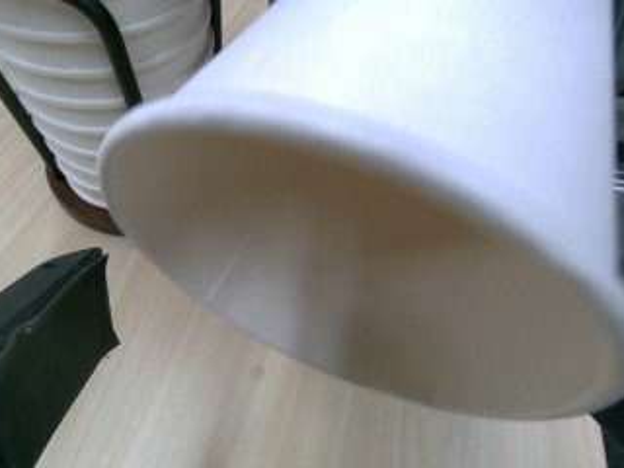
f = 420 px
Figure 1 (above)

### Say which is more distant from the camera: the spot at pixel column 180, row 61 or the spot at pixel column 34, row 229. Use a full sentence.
Between the spot at pixel column 180, row 61 and the spot at pixel column 34, row 229, the more distant from the lens is the spot at pixel column 34, row 229.

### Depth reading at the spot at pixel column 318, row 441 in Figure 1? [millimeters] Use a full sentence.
The spot at pixel column 318, row 441 in Figure 1 lies at roughly 174 mm from the camera.

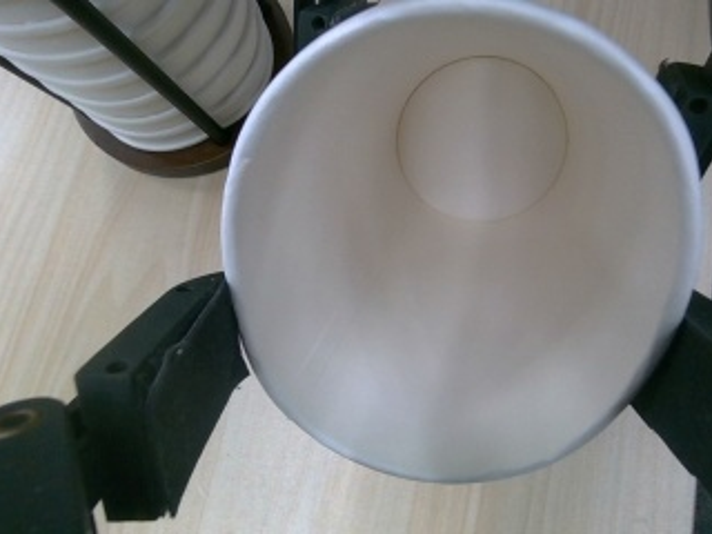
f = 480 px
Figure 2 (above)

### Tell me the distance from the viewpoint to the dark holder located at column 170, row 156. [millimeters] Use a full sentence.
The camera sees the dark holder located at column 170, row 156 at a depth of 217 mm.

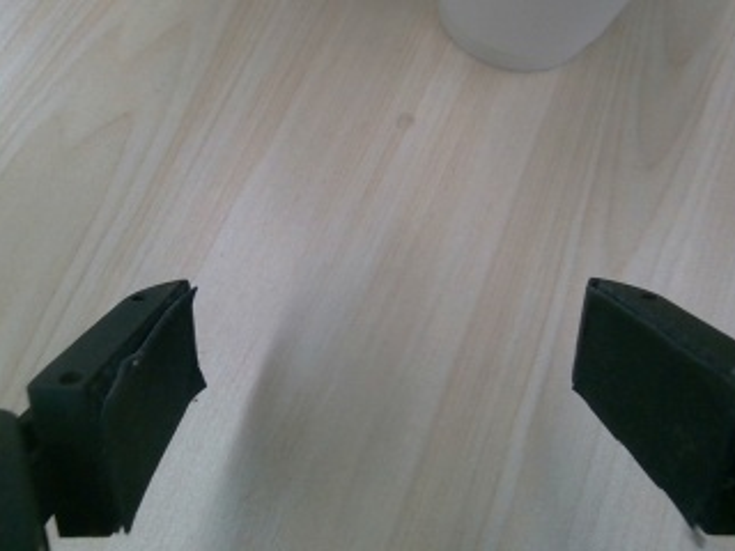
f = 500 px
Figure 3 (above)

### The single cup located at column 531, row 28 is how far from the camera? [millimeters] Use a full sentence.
The distance between the lens and the single cup located at column 531, row 28 is 175 mm.

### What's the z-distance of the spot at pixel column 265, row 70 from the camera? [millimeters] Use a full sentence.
Relative to the camera, the spot at pixel column 265, row 70 sits at a depth of 172 mm.

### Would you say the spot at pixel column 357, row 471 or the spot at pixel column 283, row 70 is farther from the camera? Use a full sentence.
Ranking the spot at pixel column 357, row 471 and the spot at pixel column 283, row 70 by depth, the farther comes out as the spot at pixel column 283, row 70.

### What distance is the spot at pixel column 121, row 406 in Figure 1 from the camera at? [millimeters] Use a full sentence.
The spot at pixel column 121, row 406 in Figure 1 has a depth from the camera of 169 mm.

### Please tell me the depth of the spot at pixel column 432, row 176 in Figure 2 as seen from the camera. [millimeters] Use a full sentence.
The distance from the camera to the spot at pixel column 432, row 176 in Figure 2 is 129 mm.

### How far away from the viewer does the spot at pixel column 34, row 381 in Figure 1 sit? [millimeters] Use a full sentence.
The camera is separated from the spot at pixel column 34, row 381 in Figure 1 by 66 mm.

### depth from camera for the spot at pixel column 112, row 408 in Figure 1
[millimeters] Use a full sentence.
The range from the camera to the spot at pixel column 112, row 408 in Figure 1 is 168 mm.

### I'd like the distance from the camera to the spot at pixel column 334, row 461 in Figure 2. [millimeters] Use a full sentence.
The z-distance from the camera to the spot at pixel column 334, row 461 in Figure 2 is 198 mm.

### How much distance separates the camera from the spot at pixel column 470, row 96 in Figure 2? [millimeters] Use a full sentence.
Seen from the camera, the spot at pixel column 470, row 96 in Figure 2 lies at a depth of 113 mm.

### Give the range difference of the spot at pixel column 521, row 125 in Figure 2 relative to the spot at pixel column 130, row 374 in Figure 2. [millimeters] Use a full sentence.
The extra depth of the spot at pixel column 521, row 125 in Figure 2 over the spot at pixel column 130, row 374 in Figure 2 is 53 mm.

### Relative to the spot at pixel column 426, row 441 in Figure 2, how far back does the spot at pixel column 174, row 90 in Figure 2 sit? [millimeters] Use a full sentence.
The depth offset of the spot at pixel column 174, row 90 in Figure 2 relative to the spot at pixel column 426, row 441 in Figure 2 is 75 mm.

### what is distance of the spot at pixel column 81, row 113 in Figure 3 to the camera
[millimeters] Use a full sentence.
The spot at pixel column 81, row 113 in Figure 3 lies at roughly 162 mm from the camera.

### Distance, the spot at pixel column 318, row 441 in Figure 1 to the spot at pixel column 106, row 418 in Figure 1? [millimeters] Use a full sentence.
The spot at pixel column 106, row 418 in Figure 1 lies at a distance from the spot at pixel column 318, row 441 in Figure 1 of about 88 mm.

